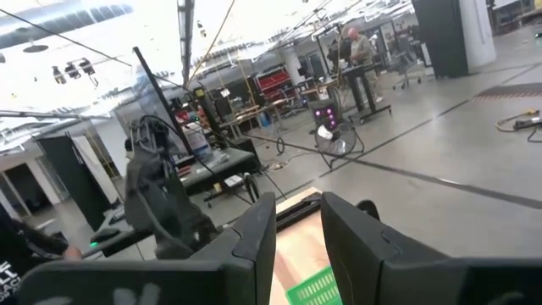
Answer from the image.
From the wrist camera's point of view, how high or low is the green tray at (317, 291) relative to the gripper's aim? I need it in inches.
13.4 down

How much farther forward along the gripper's pointing direction is the green tray at (317, 291) than the fingertips? I need it in inches. Number only.
10.6

teleop check: sideways distance from claw to the green tray at (317, 291)? I need it in inches.
2.7 right

